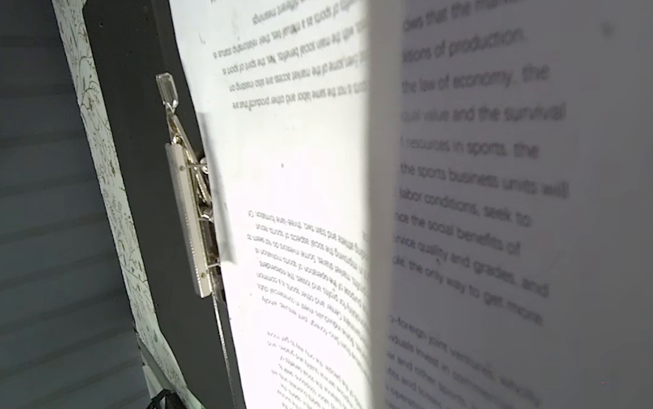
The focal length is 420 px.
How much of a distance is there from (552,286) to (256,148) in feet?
0.390

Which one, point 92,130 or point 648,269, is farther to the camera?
point 92,130

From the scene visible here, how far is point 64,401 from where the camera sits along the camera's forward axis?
666 millimetres

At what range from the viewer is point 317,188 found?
137 mm

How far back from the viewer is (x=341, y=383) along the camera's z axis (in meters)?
0.157

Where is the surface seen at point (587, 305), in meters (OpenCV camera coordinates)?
(0.048, 0.018, 0.071)

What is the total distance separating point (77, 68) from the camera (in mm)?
520

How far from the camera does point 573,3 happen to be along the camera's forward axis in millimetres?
62

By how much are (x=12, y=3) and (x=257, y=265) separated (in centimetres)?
58.1

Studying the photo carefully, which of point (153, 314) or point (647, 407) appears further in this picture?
point (153, 314)

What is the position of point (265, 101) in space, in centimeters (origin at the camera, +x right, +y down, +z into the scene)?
(-2.0, -3.3, 15.1)

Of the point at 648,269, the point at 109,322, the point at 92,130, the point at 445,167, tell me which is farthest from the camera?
the point at 109,322

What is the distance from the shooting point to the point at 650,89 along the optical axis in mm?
56

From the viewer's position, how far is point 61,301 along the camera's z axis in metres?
0.647

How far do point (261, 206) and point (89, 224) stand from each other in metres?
0.569

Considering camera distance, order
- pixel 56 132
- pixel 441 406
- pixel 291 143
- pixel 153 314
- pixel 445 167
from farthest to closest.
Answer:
pixel 56 132
pixel 153 314
pixel 291 143
pixel 441 406
pixel 445 167

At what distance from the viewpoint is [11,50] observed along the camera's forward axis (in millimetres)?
585

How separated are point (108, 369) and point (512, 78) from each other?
0.762m

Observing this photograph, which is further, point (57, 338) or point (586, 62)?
point (57, 338)

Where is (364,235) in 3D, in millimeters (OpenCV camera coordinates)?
(12, 9, 123)

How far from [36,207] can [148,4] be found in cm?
49.5

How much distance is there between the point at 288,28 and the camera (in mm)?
128
